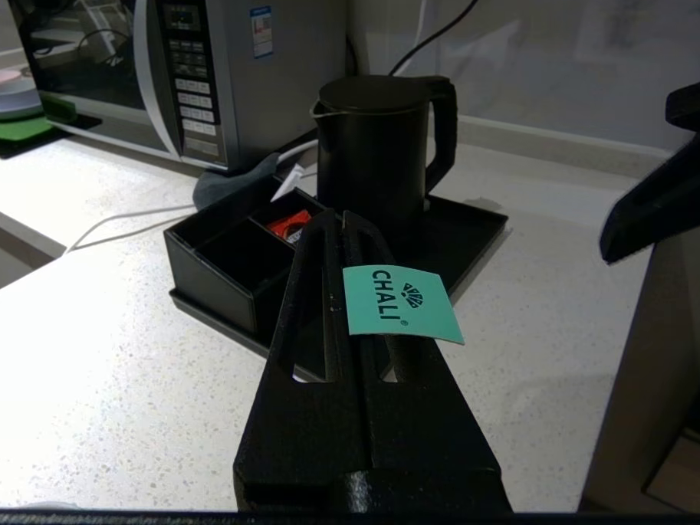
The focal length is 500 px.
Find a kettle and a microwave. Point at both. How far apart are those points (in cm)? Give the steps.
Kettle: pixel (376, 182), depth ≈ 52.2 cm
Microwave: pixel (185, 62), depth ≈ 65.5 cm
Offset across the image ≈ 29.2 cm
Depth offset = 65.5 − 52.2 = 13.3 cm
Distance = √(offset across the image² + depth offset²) = √(29.2² + 13.3²) = 32.1 cm
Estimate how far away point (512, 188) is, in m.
0.703
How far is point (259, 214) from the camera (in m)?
0.537
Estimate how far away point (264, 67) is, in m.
0.700
